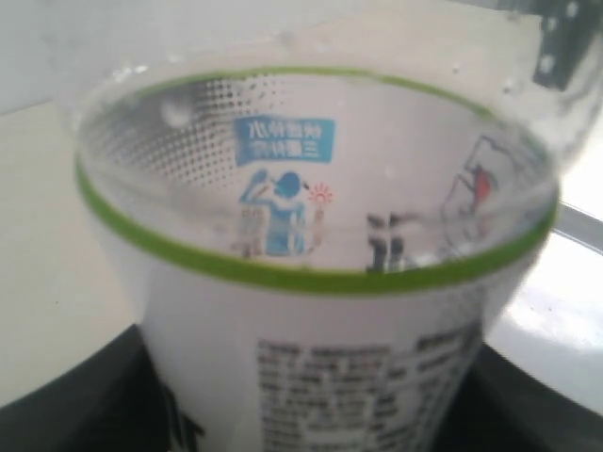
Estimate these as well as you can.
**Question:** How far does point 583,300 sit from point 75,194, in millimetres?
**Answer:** My estimate is 311 millimetres.

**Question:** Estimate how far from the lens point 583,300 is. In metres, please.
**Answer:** Approximately 0.255 metres.

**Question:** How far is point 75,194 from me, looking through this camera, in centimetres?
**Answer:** 30.7 centimetres or so.

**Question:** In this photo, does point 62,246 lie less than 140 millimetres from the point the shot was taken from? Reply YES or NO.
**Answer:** NO.

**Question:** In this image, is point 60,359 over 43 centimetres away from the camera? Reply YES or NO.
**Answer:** NO.

